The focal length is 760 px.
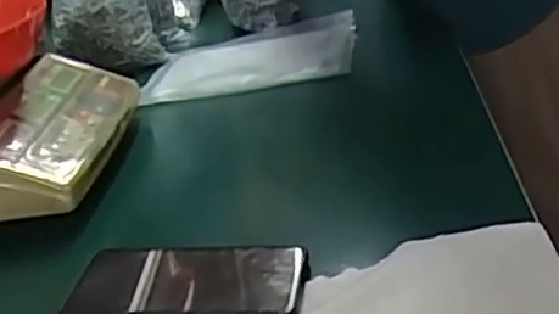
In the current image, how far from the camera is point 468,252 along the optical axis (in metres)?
0.508

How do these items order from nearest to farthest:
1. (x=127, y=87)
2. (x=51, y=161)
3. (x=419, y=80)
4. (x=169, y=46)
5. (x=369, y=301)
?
(x=369, y=301) → (x=51, y=161) → (x=127, y=87) → (x=419, y=80) → (x=169, y=46)

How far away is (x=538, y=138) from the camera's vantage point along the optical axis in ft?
3.405

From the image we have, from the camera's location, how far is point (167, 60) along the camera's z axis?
1.045 m

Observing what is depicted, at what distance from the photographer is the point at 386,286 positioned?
1.597ft

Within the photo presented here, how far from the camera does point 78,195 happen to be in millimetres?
648

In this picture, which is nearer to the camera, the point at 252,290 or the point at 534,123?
the point at 252,290

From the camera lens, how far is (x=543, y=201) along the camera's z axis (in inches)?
42.69

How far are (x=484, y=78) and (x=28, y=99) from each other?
1.729 ft

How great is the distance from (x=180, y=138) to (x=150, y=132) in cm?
4.5

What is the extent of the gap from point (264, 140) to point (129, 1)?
0.268 meters

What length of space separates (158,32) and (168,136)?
0.731 ft

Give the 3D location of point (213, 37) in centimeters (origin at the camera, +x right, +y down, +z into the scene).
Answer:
(-10.3, -18.7, 118.8)

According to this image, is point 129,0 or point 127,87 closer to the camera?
point 127,87

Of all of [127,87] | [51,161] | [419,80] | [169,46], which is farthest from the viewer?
[169,46]

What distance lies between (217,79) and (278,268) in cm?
42.5

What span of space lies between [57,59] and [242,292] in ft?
1.499

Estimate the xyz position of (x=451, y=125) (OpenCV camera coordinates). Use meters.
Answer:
(0.227, -0.041, 1.009)

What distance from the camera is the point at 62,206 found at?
0.647 m

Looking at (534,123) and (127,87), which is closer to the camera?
(127,87)

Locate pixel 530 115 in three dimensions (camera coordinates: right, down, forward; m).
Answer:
(0.333, -0.056, 1.012)

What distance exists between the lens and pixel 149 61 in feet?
3.373

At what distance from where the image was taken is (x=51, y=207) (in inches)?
25.52
